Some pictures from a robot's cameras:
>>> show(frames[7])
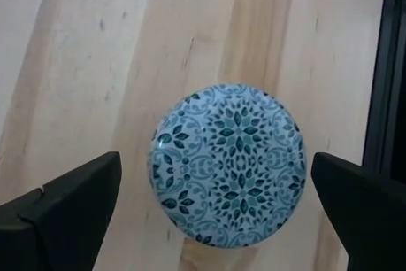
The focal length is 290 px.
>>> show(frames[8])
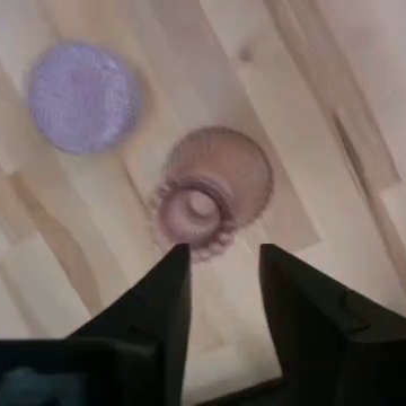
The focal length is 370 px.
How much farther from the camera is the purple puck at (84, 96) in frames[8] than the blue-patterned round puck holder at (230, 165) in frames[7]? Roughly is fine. 10 centimeters
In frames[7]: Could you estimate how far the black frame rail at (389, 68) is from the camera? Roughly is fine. 17 centimeters
